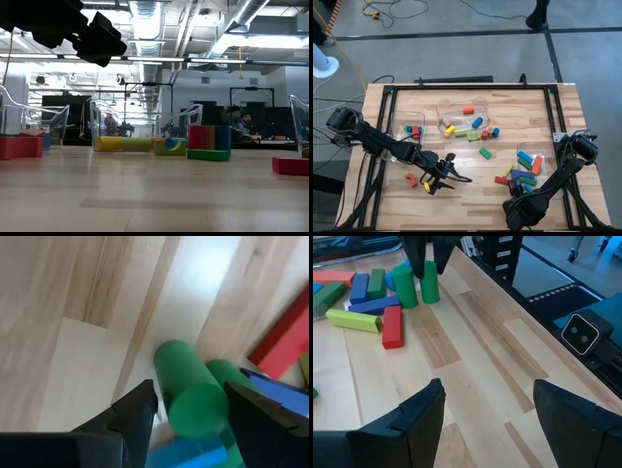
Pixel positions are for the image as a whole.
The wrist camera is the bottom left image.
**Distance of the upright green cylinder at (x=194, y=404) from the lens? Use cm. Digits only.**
8.9

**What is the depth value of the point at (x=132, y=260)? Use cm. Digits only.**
12.1

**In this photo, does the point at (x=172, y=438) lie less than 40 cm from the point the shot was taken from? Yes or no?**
yes

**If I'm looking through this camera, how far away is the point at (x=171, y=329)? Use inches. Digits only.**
5.5

